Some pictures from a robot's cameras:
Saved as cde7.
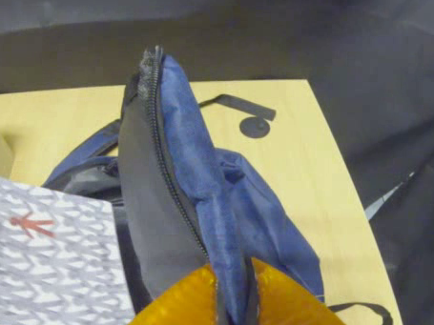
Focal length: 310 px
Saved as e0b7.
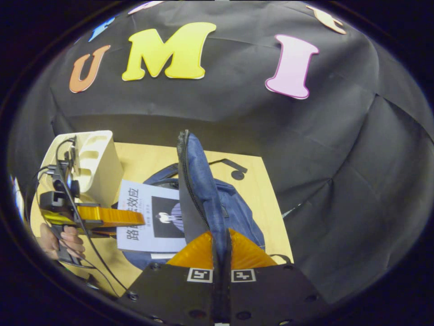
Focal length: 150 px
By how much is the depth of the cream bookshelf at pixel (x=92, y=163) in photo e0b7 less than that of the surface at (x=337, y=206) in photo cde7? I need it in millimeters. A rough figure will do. 145
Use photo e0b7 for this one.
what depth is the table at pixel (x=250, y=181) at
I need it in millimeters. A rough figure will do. 586
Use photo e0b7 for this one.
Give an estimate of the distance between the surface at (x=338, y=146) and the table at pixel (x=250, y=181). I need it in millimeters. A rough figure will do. 500
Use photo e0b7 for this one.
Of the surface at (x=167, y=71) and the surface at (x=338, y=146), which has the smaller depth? surface at (x=167, y=71)
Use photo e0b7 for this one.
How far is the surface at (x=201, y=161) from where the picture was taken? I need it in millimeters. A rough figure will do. 140
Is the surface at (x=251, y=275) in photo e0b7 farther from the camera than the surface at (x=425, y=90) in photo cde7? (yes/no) no
